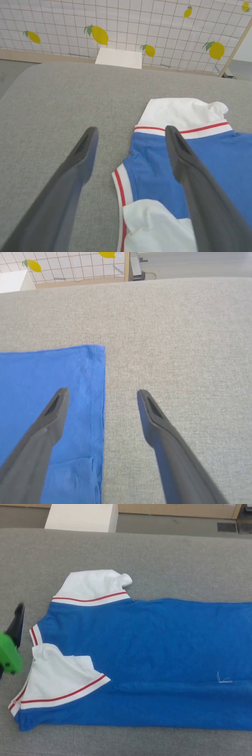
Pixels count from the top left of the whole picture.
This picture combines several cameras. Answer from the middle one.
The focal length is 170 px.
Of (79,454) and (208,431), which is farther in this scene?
(208,431)

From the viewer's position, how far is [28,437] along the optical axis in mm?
66

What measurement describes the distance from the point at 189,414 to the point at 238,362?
0.11 m

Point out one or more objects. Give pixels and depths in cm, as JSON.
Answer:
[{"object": "hem", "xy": [96, 392], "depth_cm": 23.7}]

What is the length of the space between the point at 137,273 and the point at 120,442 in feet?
2.68

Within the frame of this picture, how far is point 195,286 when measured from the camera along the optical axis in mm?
357

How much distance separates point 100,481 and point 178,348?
209 millimetres

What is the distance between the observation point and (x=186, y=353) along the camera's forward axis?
272 millimetres

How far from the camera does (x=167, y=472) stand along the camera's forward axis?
7.0 cm

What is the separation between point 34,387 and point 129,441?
152mm

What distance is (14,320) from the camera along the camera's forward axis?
30.0cm

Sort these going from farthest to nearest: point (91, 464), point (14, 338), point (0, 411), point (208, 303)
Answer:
point (208, 303), point (14, 338), point (0, 411), point (91, 464)

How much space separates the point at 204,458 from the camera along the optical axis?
8.40 inches

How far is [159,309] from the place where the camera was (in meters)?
0.32

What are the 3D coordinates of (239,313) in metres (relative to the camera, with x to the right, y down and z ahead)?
(0.189, -0.108, 0.320)

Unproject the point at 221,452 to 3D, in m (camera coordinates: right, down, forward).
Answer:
(0.109, 0.086, 0.218)

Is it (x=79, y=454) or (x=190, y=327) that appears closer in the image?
(x=79, y=454)

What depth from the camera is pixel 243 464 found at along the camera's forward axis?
0.21 meters
